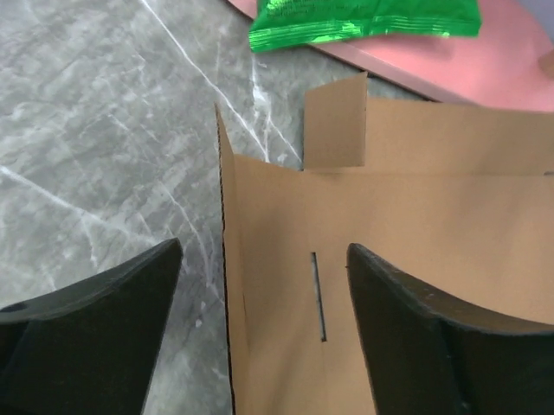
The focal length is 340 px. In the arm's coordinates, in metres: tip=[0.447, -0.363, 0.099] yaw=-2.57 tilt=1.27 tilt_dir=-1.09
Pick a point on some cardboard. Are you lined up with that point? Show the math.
Cardboard: at (447, 192)
Where the gripper would land, going straight down: (232, 279)
Offset right in the picture ≈ 0.183 m
Offset up in the picture ≈ 0.085 m
Picture right, in the arm's axes = (cos(yaw), sin(yaw)) = (cos(-2.57), sin(-2.57)) = (-0.841, -0.541)
Picture up, in the arm's axes = (-sin(yaw), cos(yaw)) = (0.541, -0.841)
Move = offset right × picture right + offset up × picture up = 0.183 × (-0.841, -0.541) + 0.085 × (0.541, -0.841) = (-0.108, -0.170) m
Goal = tip + move = (0.447, -0.363) + (-0.108, -0.170) = (0.339, -0.533) m
Distance to move = √((-0.108)² + (-0.170)²) = 0.201 m
Lined up (within 0.02 m)? 0.201 ≥ 0.02, so no
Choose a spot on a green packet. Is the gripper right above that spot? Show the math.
Green packet: at (286, 22)
Where the gripper would land, going straight down: (232, 279)
Offset right in the picture ≈ 0.017 m
Offset up in the picture ≈ 0.169 m
Picture right, in the arm's axes = (cos(yaw), sin(yaw)) = (cos(-2.57), sin(-2.57)) = (-0.841, -0.541)
Picture up, in the arm's axes = (-sin(yaw), cos(yaw)) = (0.541, -0.841)
Move = offset right × picture right + offset up × picture up = 0.017 × (-0.841, -0.541) + 0.169 × (0.541, -0.841) = (0.077, -0.151) m
Goal = tip + move = (0.447, -0.363) + (0.077, -0.151) = (0.524, -0.514) m
Distance to move = √(0.077² + (-0.151)²) = 0.169 m
Lined up (within 0.02 m)? 0.169 ≥ 0.02, so no
